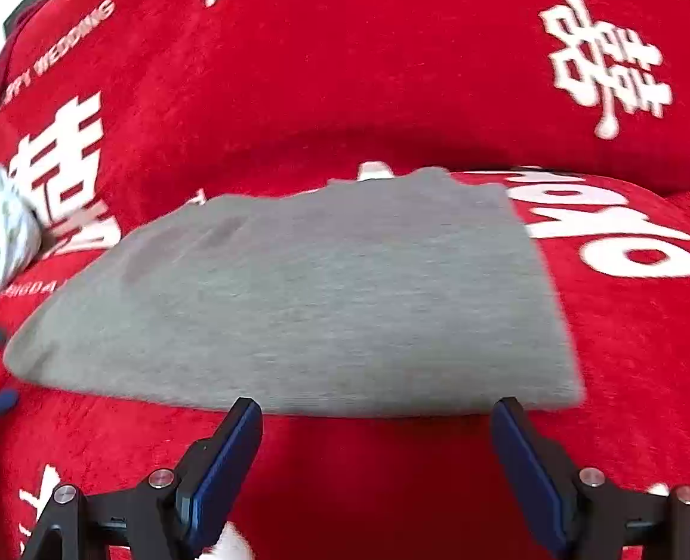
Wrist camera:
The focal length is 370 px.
Input: What is the true 3D distance from the spot at pixel (558,173) to the spot at pixel (199,336)? [cm]
Output: 39.0
Input: how far is the spot at pixel (576,260) from the spot at pixel (274,28) in real life
[cm]
Output: 41.4
Input: Is the spot at pixel (199,336) out past 30 centimeters from the camera?
Output: no
Input: depth from camera for the spot at pixel (642,55)
[cm]
Output: 29.0
Input: Distance of the spot at pixel (260,284) relative to the spot at pixel (422,141)? [cm]
Output: 27.5
